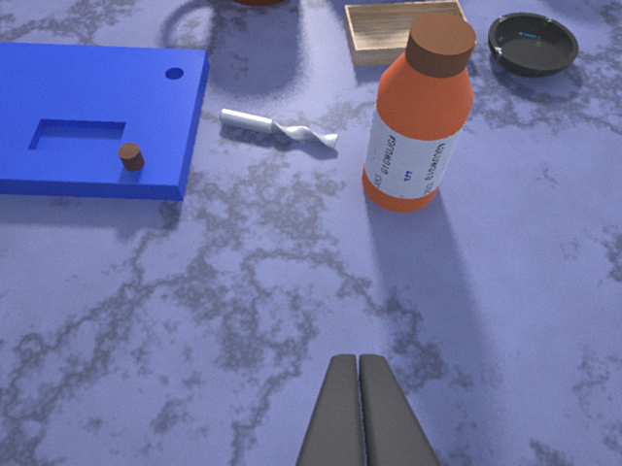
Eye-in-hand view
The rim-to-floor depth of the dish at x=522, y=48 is 1.1 cm.
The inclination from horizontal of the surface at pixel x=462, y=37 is 0 deg.
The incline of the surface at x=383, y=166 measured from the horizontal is 90 deg.
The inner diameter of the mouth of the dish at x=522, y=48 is 5.9 cm.
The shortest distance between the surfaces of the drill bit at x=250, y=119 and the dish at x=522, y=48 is 14.5 cm.
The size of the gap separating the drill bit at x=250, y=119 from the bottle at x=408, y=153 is 2.4 cm.
